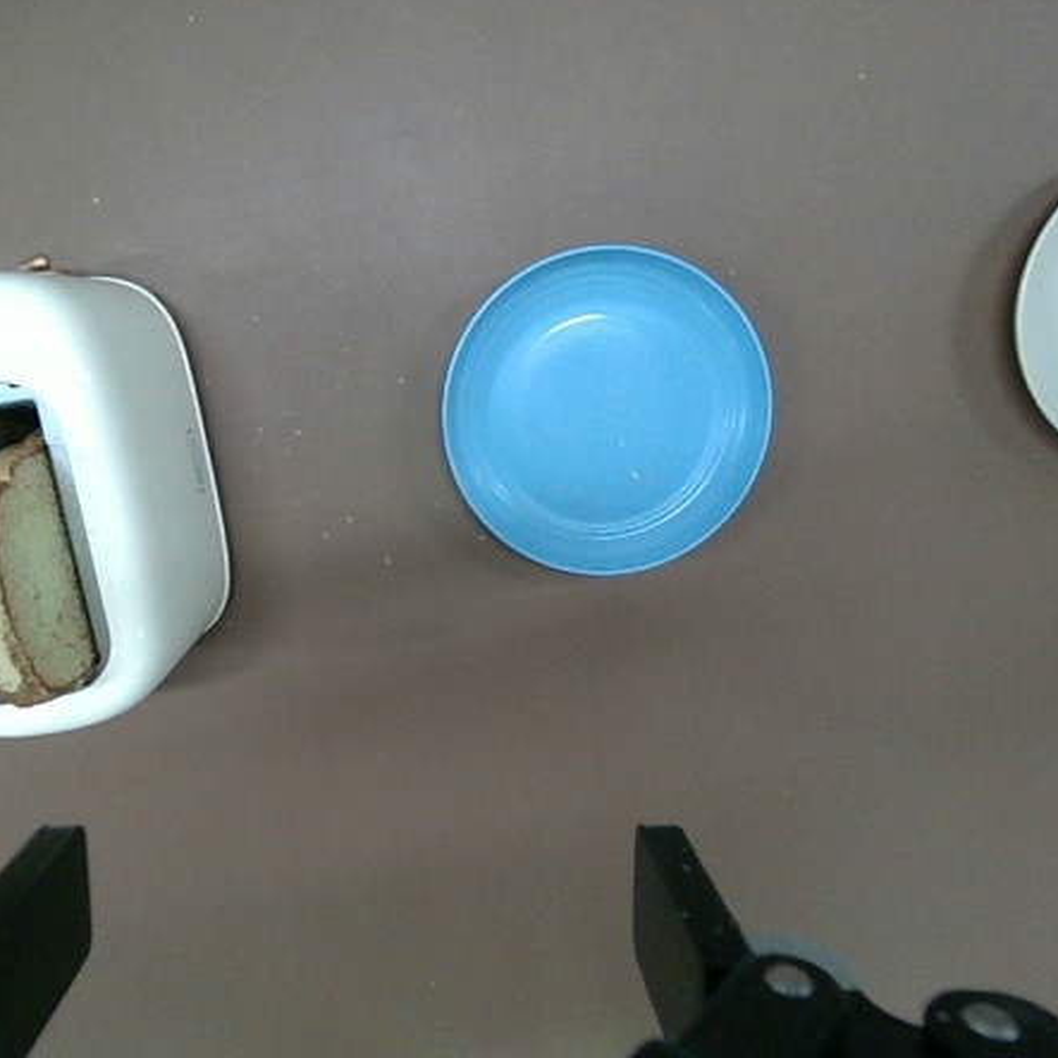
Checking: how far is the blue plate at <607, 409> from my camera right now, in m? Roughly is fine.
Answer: 0.57
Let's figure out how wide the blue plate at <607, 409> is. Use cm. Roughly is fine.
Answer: 20
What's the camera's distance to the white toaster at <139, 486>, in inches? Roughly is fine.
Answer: 18
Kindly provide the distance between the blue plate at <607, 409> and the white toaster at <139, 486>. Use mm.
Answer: 285
